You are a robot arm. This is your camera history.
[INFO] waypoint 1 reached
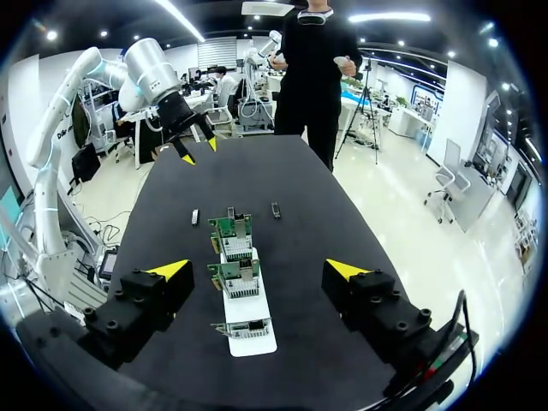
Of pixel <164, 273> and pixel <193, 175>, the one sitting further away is pixel <193, 175>.
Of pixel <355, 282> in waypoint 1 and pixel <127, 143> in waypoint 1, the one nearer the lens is pixel <355, 282> in waypoint 1.
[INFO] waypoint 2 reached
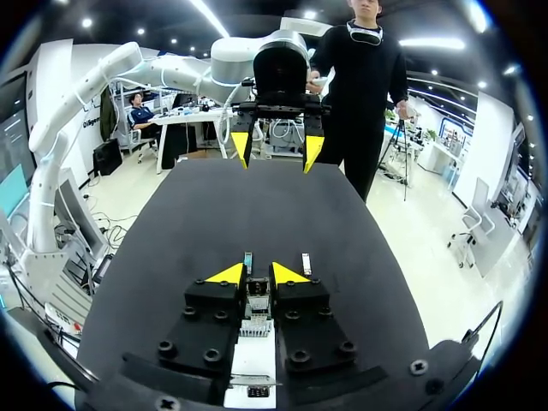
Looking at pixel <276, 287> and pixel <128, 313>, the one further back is pixel <128, 313>.
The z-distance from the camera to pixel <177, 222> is 0.421 m.
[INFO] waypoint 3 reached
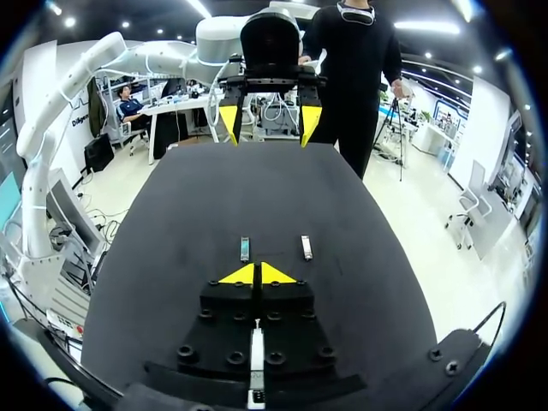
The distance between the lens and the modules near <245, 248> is 0.321 m.
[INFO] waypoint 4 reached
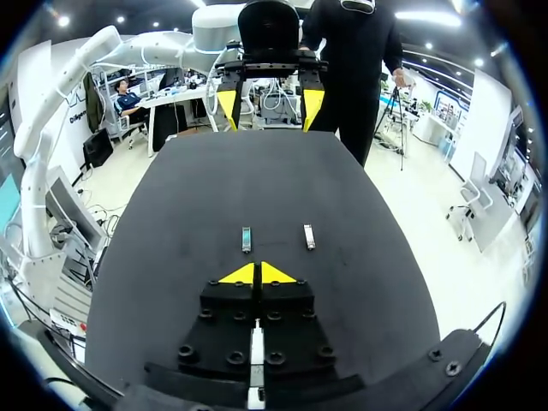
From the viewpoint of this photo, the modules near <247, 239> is 0.319 m away.
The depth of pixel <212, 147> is 0.561 m.
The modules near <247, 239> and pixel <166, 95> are 2.138 m apart.
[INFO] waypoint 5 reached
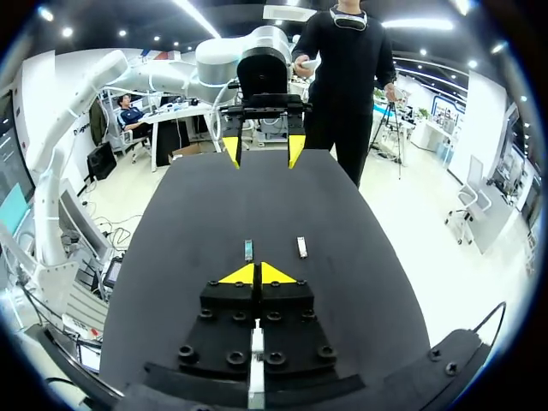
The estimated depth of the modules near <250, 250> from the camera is 0.373 m.
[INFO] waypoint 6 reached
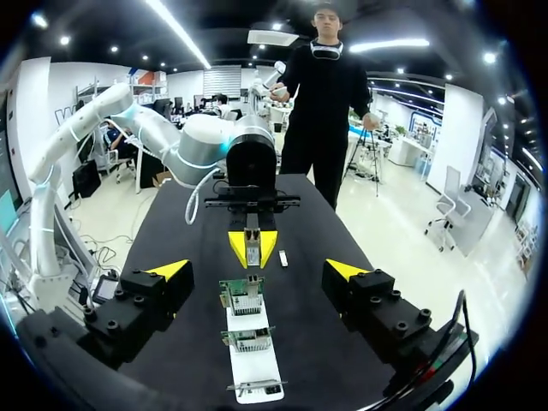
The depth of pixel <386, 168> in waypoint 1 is 2.151 m.
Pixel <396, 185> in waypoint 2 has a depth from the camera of 2.238 m.
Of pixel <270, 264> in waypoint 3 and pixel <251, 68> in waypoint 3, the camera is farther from pixel <270, 264> in waypoint 3.
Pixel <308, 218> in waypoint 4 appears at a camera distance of 0.354 m.
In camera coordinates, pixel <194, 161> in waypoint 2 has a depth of 0.699 m.
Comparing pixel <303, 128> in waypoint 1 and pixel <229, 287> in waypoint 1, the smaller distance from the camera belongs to pixel <229, 287> in waypoint 1.
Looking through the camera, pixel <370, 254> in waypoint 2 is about 0.347 m away.
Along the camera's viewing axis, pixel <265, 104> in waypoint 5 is 0.242 m out.
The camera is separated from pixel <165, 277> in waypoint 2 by 0.293 m.
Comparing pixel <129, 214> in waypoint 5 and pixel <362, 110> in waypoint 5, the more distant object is pixel <129, 214> in waypoint 5.
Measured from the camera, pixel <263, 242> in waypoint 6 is 0.197 m away.
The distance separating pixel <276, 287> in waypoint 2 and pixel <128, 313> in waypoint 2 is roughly 0.332 m.
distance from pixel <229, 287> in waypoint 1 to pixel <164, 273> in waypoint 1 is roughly 0.199 m
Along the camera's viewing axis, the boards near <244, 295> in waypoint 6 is 0.252 m out.
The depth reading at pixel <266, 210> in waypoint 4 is 0.372 m.
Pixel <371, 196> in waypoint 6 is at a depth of 2.273 m.
